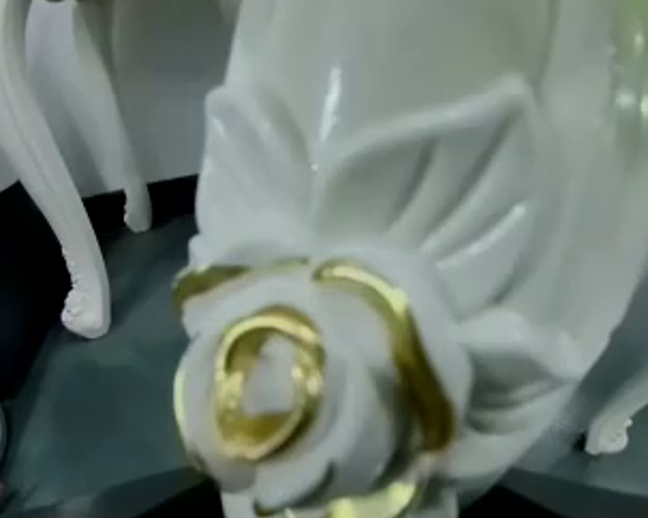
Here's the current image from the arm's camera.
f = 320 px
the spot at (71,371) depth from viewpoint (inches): 15.8
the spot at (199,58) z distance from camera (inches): 26.1
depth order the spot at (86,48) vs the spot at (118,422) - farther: spot at (86,48)
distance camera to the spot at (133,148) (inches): 27.8
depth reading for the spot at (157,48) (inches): 24.6
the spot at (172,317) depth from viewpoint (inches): 19.4
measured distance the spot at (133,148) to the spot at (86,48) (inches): 9.9
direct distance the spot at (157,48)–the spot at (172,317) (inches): 23.6
